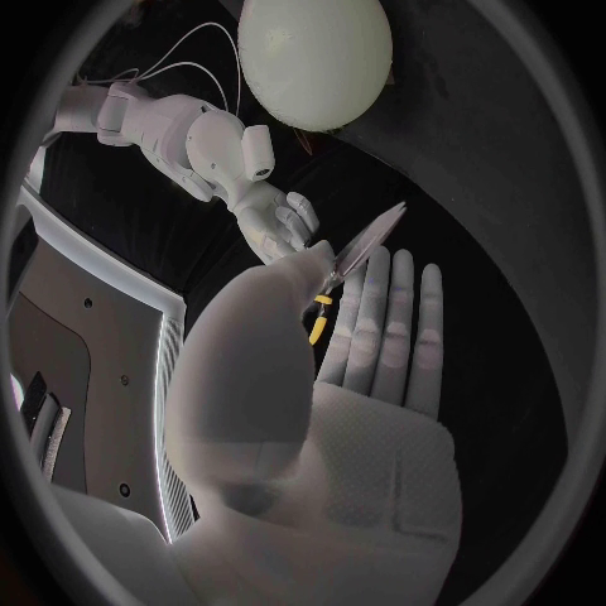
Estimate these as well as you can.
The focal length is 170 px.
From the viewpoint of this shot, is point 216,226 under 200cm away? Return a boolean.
True
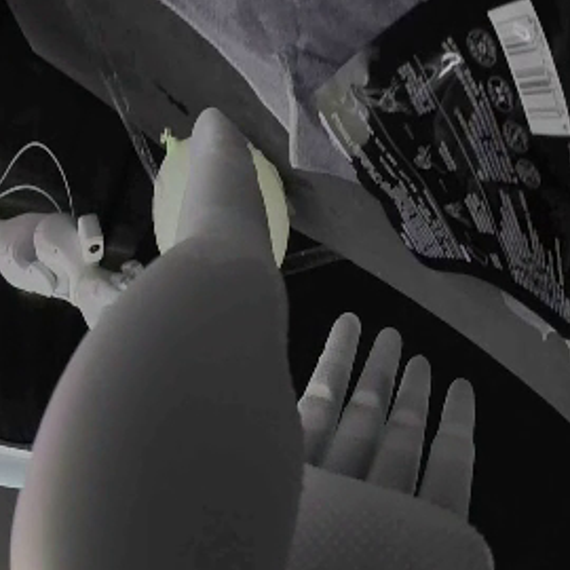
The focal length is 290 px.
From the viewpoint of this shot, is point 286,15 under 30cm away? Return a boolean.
True
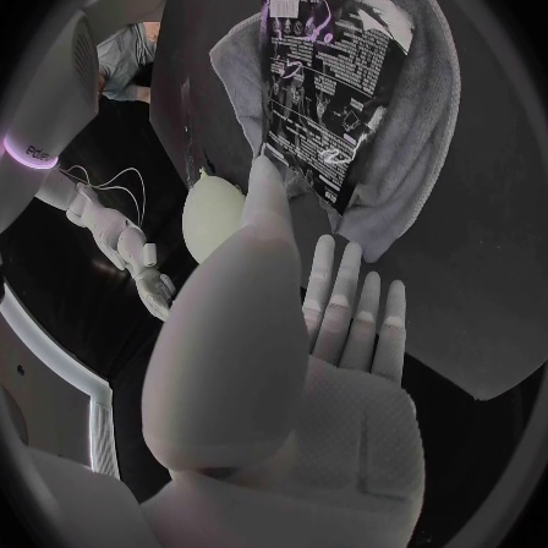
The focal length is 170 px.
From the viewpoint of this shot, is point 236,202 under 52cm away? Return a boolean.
True
